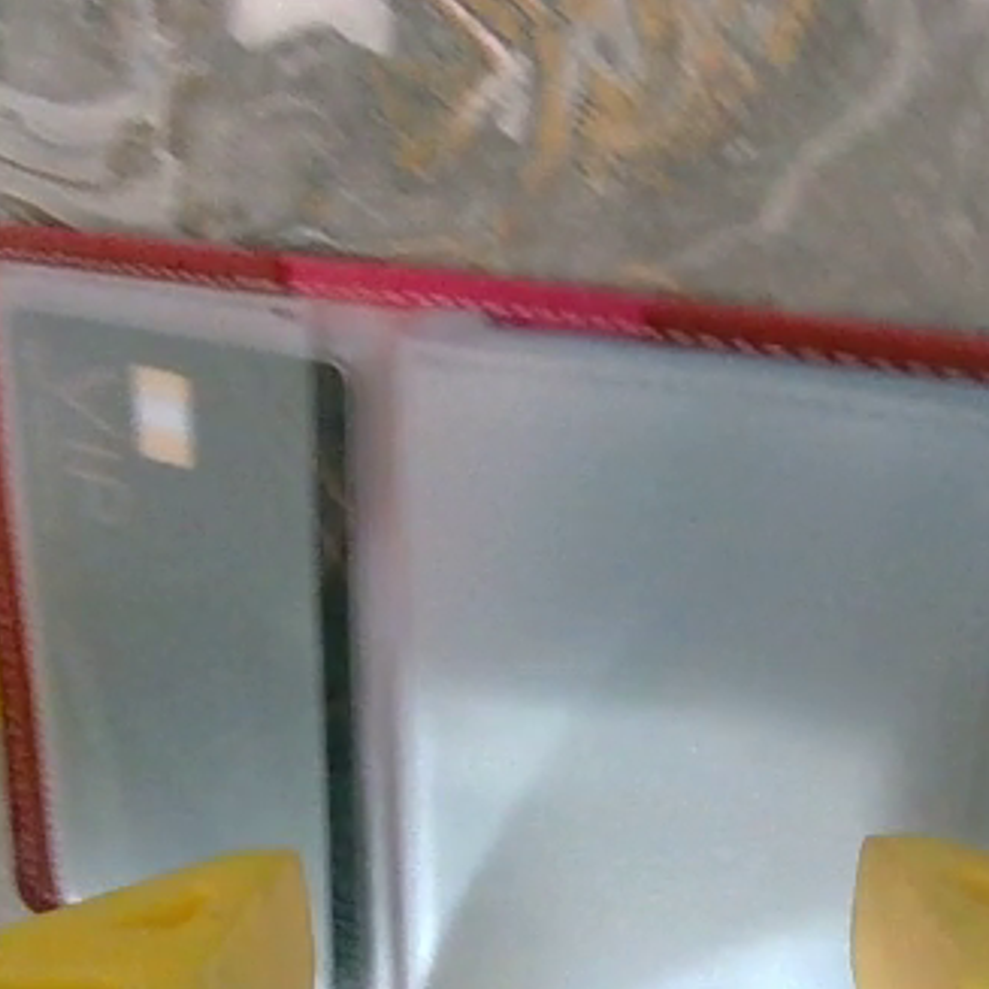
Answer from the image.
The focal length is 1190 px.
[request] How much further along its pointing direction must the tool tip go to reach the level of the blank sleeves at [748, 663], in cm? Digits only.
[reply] 2.2
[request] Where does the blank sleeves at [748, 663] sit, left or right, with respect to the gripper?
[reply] right
